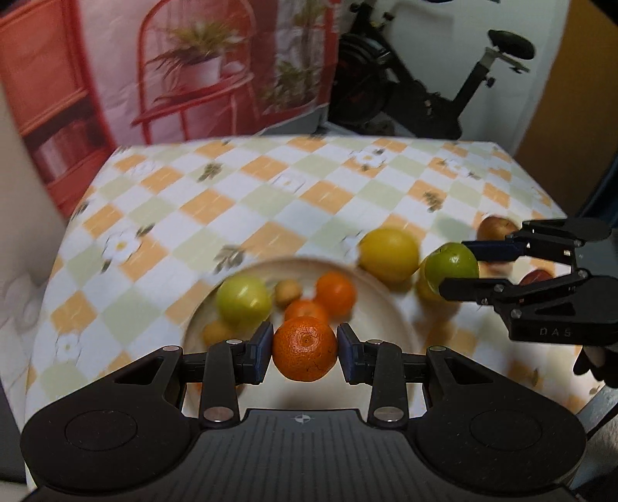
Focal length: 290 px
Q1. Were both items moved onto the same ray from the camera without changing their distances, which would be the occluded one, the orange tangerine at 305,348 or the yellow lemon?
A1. the yellow lemon

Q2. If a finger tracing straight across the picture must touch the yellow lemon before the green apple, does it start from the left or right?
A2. right

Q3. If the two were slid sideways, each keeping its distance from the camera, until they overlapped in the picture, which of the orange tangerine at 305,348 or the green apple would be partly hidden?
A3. the green apple

